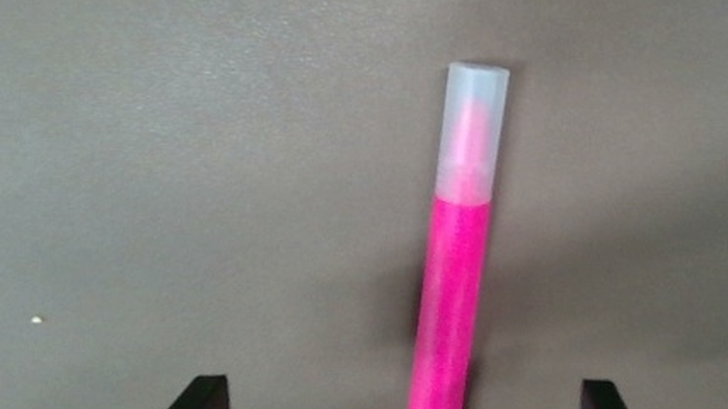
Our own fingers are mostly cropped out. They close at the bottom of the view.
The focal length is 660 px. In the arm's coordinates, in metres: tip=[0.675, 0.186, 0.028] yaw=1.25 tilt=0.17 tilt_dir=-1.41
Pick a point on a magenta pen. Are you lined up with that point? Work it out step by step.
Magenta pen: pixel (454, 312)
Going straight down, the gripper lands at: (426, 361)
Offset right in the image ≈ 0.008 m
Offset up in the image ≈ 0.015 m
Image right, in the arm's axes = (cos(yaw), sin(yaw)) = (cos(1.25), sin(1.25)) = (0.315, 0.949)
Image up, in the arm's axes = (-sin(yaw), cos(yaw)) = (-0.949, 0.315)
Move = offset right · image right + offset up · image up = 0.008 · (0.315, 0.949) + 0.015 · (-0.949, 0.315) = (-0.012, 0.012) m
New position = tip + move = (0.675, 0.186) + (-0.012, 0.012) = (0.663, 0.198) m
Distance to move = √((-0.012)² + 0.012²) = 0.017 m
Lined up (within 0.02 m)? 0.017 < 0.02, so yes
